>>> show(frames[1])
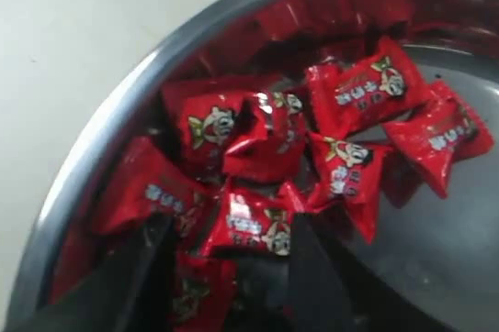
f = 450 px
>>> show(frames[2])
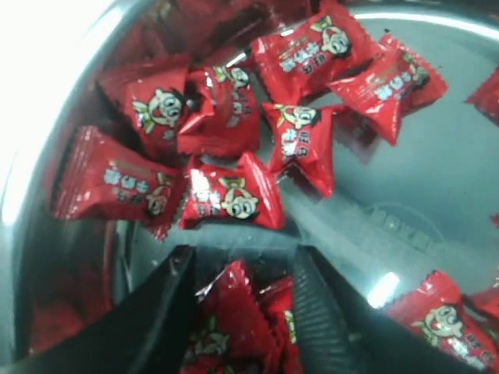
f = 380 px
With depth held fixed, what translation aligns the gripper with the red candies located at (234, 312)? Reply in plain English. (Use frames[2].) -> 0.4 cm to the left and 0.8 cm down to line up with the red candies located at (234, 312).
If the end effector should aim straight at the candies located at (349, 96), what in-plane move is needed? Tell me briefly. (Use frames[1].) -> Slide 3.9 cm to the right and 2.7 cm up.
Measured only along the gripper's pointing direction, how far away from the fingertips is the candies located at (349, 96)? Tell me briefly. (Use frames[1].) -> The candies located at (349, 96) are 4.7 cm ahead.
